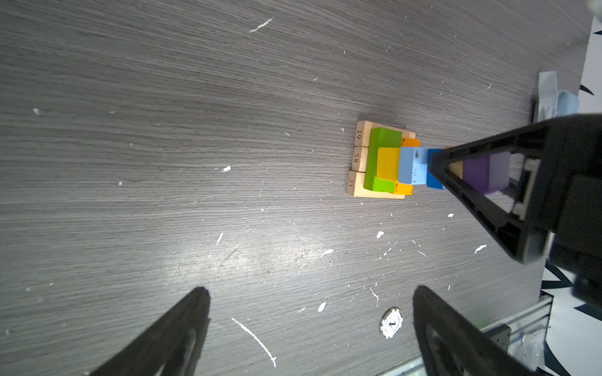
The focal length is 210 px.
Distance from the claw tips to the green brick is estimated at seventeen centimetres.
